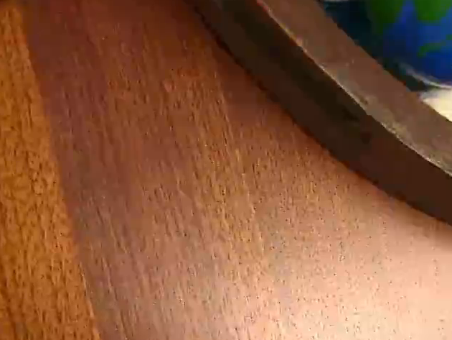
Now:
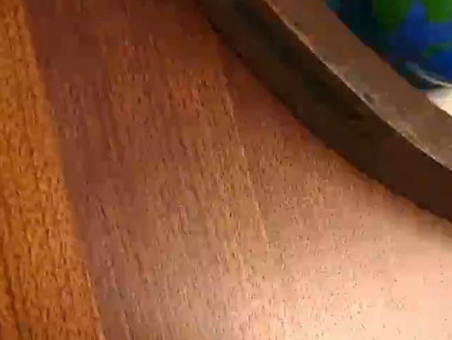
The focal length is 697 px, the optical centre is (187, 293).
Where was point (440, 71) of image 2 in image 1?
[432, 71]
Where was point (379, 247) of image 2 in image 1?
[374, 249]
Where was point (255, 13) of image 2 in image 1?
[249, 15]
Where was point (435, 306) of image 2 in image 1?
[430, 307]
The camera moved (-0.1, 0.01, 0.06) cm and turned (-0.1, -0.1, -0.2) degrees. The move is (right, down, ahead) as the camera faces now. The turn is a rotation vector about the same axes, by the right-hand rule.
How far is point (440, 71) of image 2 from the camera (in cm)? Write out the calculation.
In image 1: (432, 71)
Lens distortion: too large to triangulate
Depth by eye ≈ 21.6 cm
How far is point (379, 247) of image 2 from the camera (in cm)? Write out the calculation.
In image 1: (374, 249)
Lens distortion: small
Without the rotation = (374, 249) rotated by (0.1, 0.1, 0.2) degrees = (375, 248)
Parallax in x = 375 − 379 = -4 px, too small to triangulate
Depth by eye ≈ 26.3 cm
